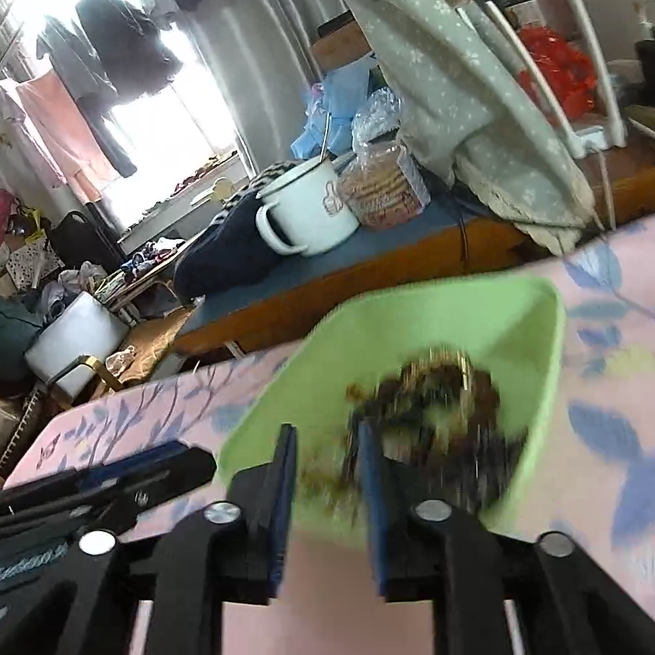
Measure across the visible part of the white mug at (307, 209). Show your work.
Actual size ≈ 9.2 cm
Edges: (259, 232), (339, 195)
Size in pixels = √((339 - 259)² + (232 - 195)²) = 88 px
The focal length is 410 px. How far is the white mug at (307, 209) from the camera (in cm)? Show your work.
Distance from the camera = focal length × actual size / size in pixels = 410 × 9.2 / 88 = 42.9 cm
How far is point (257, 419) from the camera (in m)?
0.250
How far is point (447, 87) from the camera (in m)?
0.269
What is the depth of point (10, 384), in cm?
137.0
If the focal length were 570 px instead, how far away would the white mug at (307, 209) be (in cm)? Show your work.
Distance from the camera = focal length × actual size / size in pixels = 570 × 9.2 / 88 = 59.6 cm
